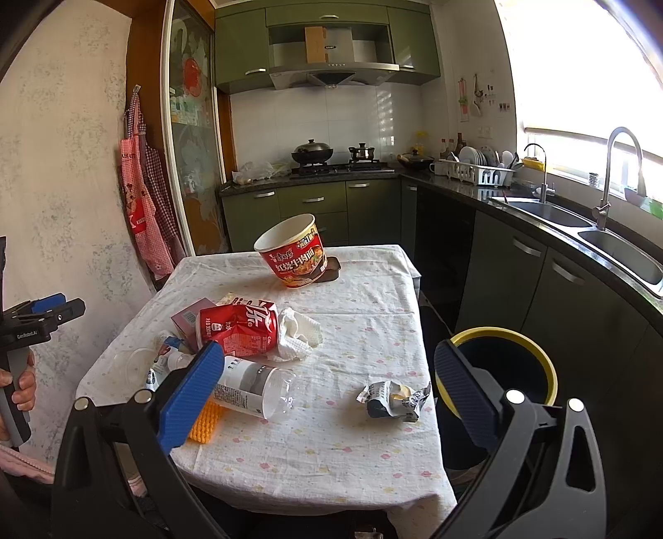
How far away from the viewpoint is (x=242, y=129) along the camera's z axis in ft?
6.081

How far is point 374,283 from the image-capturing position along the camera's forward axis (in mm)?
523

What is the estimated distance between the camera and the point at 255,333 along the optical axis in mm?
321

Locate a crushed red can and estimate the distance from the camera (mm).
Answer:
[238, 330], 310 mm

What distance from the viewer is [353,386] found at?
0.303m

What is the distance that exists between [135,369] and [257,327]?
259 millimetres

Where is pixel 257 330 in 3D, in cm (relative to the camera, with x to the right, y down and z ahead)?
(-9.3, 7.7, 32.1)

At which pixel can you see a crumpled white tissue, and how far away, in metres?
(301, 334), 0.384 metres

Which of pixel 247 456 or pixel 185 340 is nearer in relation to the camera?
pixel 247 456

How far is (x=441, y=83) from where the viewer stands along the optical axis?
4.844 feet

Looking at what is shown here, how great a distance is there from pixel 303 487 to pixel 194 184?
150.1 centimetres

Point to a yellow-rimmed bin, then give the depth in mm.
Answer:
(504, 367), 403 mm

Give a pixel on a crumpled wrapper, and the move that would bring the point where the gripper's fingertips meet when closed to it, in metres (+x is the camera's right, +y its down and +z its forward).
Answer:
[394,400], offset (0.073, 0.108, 0.125)

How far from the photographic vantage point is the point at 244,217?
66.97 inches

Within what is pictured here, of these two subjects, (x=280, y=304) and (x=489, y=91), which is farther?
(x=489, y=91)

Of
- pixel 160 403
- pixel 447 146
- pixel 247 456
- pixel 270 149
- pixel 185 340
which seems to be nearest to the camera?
pixel 160 403

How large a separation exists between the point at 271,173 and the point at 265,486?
6.573ft

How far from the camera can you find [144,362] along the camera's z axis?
1.117 feet

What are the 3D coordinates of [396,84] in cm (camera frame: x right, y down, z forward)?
(60.7, -167.7, 176.5)

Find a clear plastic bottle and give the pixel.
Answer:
[257, 388]

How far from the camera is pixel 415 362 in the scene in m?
0.325

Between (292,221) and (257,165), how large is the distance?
5.072 feet
